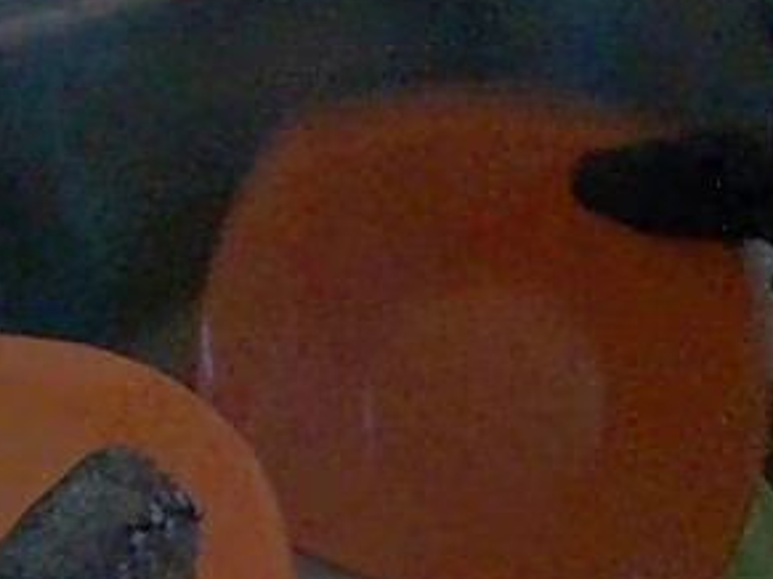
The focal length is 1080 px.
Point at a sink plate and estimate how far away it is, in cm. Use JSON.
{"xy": [479, 346], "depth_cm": 30.7}
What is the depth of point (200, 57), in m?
0.437
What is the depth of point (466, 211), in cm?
32.0
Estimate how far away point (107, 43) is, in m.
0.403
